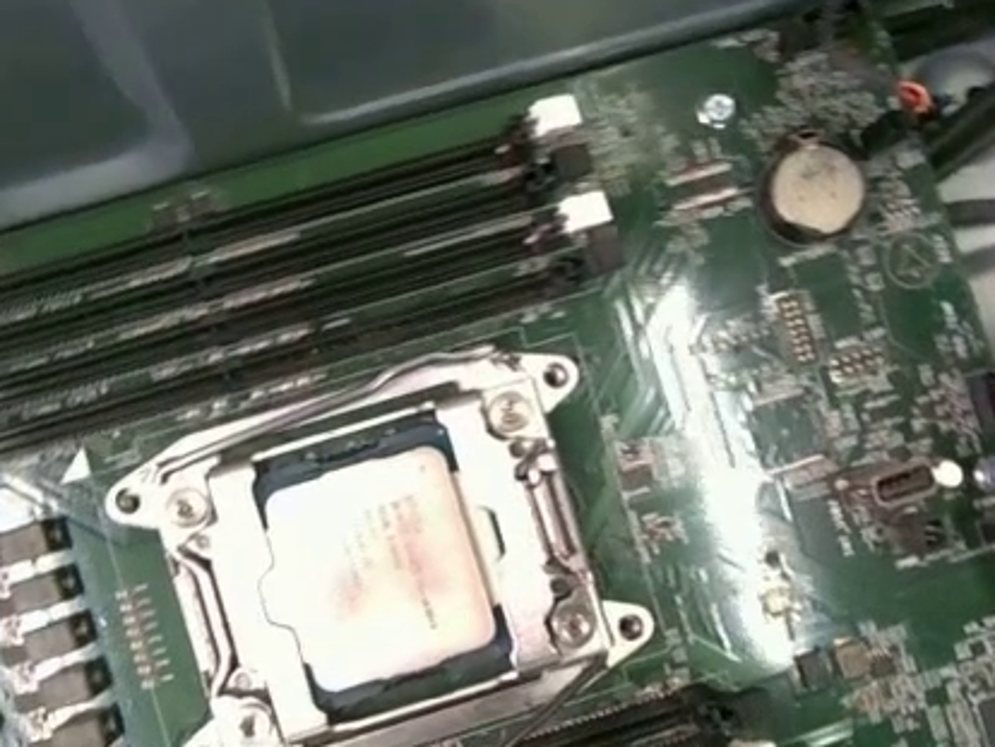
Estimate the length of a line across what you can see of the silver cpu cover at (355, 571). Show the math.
Real size ≈ 8.2 cm
Opposite edges: (187, 621), (567, 509)
Apparent size = √((567 − 187)² + (621 − 509)²) = 396 px
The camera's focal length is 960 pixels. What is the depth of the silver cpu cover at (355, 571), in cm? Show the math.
Depth = focal length × real size ÷ apparent size = 960 × 8.2 ÷ 396 = 19.9 cm
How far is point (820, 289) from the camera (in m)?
0.210
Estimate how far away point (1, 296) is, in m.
0.199
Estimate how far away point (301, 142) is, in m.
0.204
